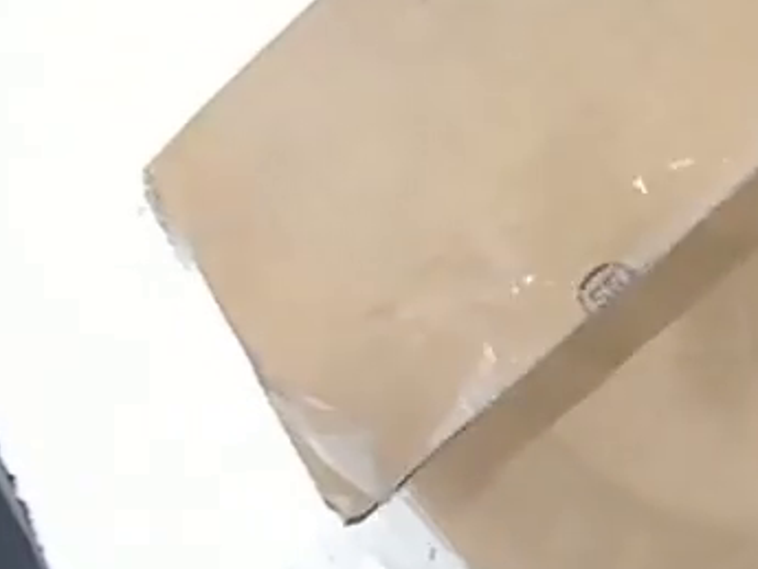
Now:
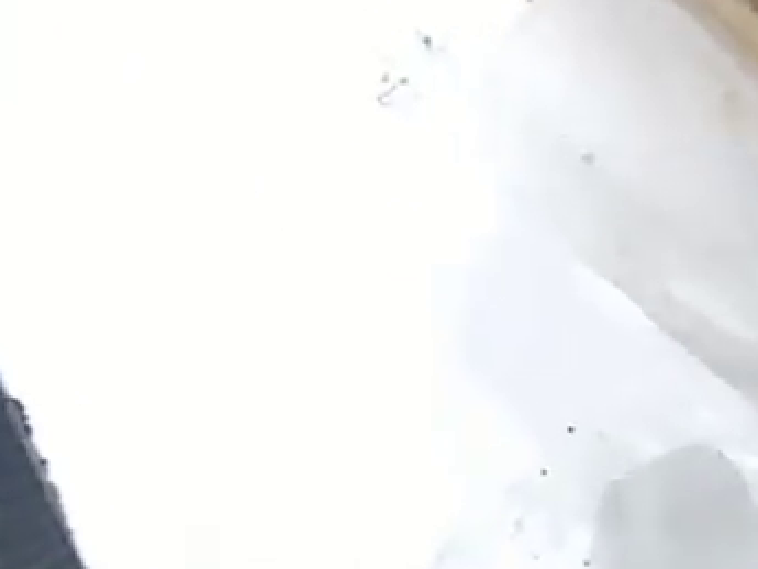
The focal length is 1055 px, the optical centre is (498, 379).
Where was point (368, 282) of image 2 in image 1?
[210, 400]
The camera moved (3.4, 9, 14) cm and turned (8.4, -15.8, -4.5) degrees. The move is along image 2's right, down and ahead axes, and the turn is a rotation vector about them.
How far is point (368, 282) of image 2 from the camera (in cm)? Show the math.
In image 1: (210, 400)
Lens distortion: small
With the camera's turn undone = (210, 400) rotated by (-8.4, 15.8, 4.5) degrees = (500, 543)
Shift in y = 543 - 282 = 261 px
Pixels from centre = 543 - 379 = 164 px
Depth = (focal length * move down - pixels from centre * move ahead) / shift = (1055 * 9 - 164 * 14) / 261 = (9495 - 2296) / 261 = 7199 / 261 = 27.6 cm
